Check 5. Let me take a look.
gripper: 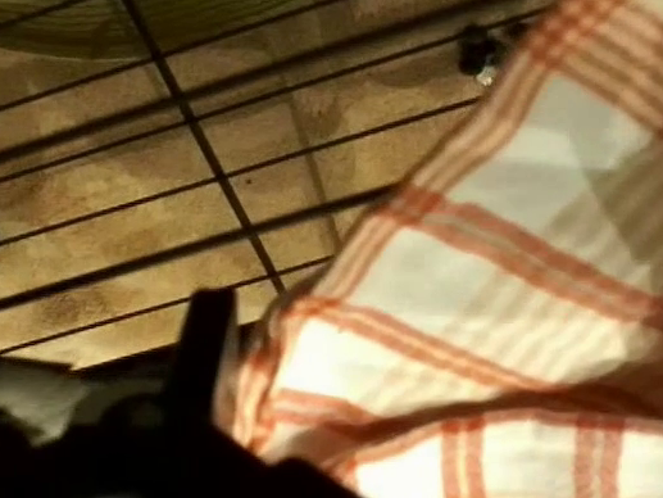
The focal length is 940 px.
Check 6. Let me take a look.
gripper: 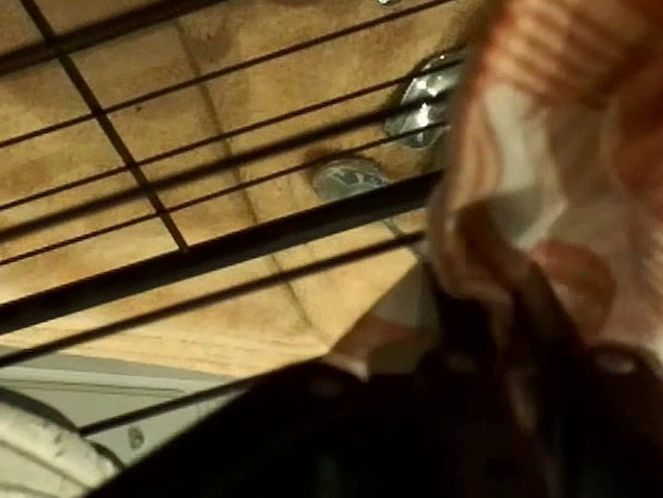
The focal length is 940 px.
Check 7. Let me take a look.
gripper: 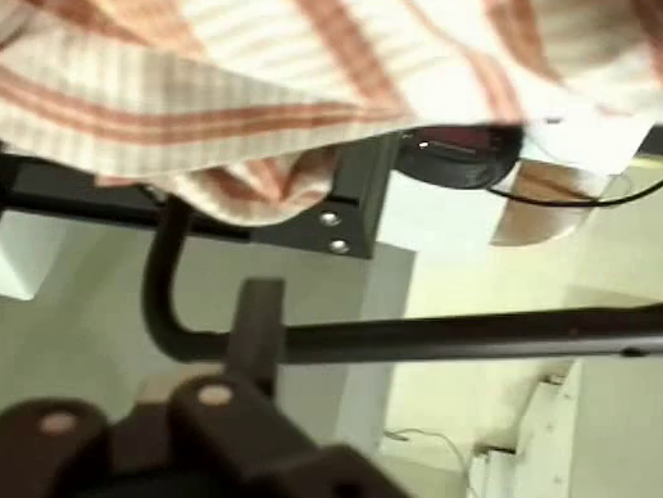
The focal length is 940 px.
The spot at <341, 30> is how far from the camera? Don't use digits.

Twenty-one centimetres

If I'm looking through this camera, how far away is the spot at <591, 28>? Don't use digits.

Seventeen centimetres

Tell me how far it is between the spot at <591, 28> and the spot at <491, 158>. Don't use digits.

Seventy-seven centimetres

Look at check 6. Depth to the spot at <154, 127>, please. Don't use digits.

Fifty-three centimetres

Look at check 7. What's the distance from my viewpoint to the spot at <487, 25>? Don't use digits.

Eighteen centimetres

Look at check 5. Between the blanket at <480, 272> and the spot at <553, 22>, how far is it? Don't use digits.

Five centimetres

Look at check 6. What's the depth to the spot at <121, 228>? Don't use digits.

Fifty-eight centimetres

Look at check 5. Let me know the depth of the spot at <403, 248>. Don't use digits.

Sixteen centimetres

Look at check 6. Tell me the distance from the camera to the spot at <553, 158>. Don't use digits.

Fourteen centimetres

